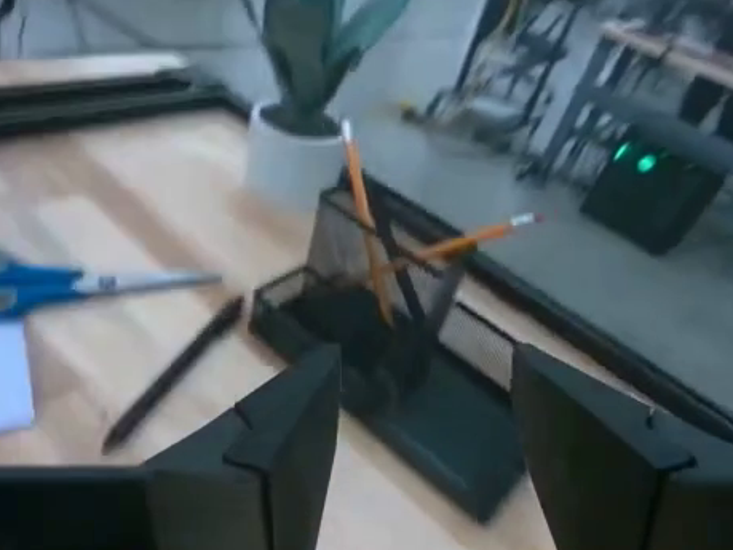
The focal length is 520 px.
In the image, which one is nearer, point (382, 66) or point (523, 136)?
point (523, 136)

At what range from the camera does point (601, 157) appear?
2733 millimetres

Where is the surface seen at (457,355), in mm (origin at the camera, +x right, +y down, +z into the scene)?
(70, 62, 396)

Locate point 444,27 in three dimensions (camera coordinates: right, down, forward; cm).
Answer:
(51.6, -162.7, 338.0)

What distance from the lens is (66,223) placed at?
0.414m

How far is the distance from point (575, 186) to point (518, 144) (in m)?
0.466

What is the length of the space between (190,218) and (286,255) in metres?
0.091

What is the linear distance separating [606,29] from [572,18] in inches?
18.63

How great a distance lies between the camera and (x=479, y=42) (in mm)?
3222

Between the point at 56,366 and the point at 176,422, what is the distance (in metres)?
0.081

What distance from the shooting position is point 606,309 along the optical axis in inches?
80.81

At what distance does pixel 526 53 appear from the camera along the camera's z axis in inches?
124.08

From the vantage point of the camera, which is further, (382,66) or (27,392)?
(382,66)

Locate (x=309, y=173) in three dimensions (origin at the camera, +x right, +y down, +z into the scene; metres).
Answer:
(-0.054, -0.095, 0.485)

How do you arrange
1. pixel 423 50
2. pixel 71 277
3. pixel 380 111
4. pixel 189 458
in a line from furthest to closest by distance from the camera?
pixel 423 50
pixel 380 111
pixel 71 277
pixel 189 458

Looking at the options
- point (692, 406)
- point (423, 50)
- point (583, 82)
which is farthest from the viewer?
point (423, 50)

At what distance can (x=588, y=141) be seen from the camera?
290.5 centimetres

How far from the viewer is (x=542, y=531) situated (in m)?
0.308

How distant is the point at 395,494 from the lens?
304 millimetres

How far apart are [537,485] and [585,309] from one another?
210.1cm

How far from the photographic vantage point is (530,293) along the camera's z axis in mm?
469

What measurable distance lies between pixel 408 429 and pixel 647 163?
100.57 inches

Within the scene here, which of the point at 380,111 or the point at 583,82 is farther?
the point at 380,111
